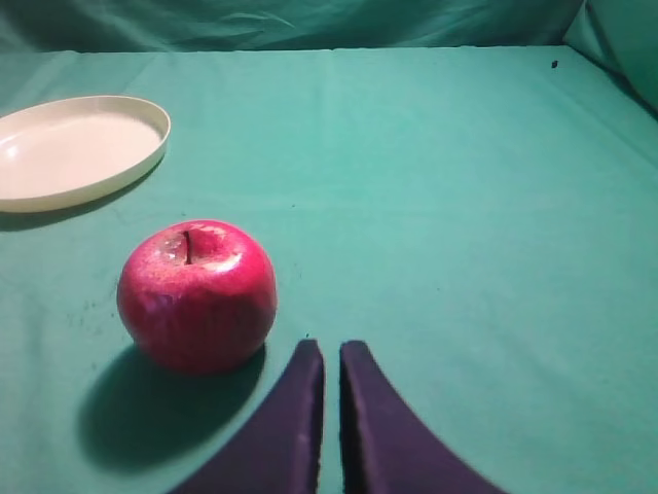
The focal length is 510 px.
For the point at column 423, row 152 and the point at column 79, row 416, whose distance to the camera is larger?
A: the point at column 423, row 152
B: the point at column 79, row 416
A: the point at column 423, row 152
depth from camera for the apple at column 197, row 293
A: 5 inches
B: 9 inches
B: 9 inches
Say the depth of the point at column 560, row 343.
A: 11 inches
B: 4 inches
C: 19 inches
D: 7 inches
A: 11 inches
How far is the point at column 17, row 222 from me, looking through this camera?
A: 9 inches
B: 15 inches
B: 15 inches
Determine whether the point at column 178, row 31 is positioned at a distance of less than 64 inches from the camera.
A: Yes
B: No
A: Yes
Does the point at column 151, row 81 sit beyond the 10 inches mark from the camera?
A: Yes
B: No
A: Yes
